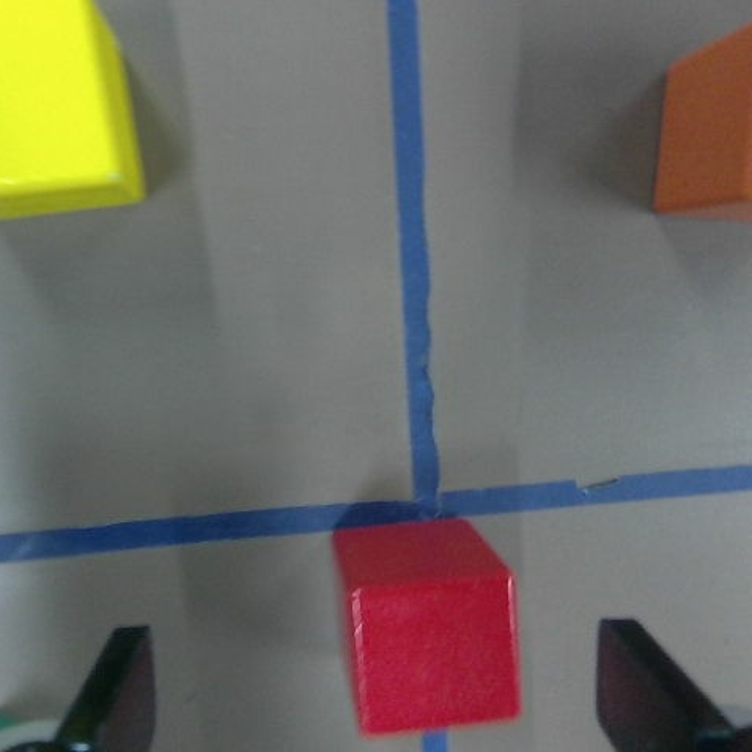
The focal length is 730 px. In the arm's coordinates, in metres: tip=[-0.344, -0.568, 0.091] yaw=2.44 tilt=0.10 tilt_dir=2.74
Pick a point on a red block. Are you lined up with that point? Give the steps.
Red block: at (428, 593)
Spot straight below the gripper: (324, 521)
Error right in the picture ≈ 0.025 m
Error up in the picture ≈ -0.009 m
Picture right, in the arm's axes = (cos(yaw), sin(yaw)) = (cos(2.44), sin(2.44)) = (-0.764, 0.645)
Picture up, in the arm's axes = (-sin(yaw), cos(yaw)) = (-0.645, -0.764)
Move = error right × picture right + error up × picture up = 0.025 × (-0.764, 0.645) + (-0.009) × (-0.645, -0.764) = (-0.013, 0.023) m
New position = tip + move = (-0.344, -0.568) + (-0.013, 0.023) = (-0.357, -0.545) m
Length of the move = √((-0.013)² + 0.023²) = 0.026 m
Lined up (within 0.02 m)? 0.026 ≥ 0.02, so no
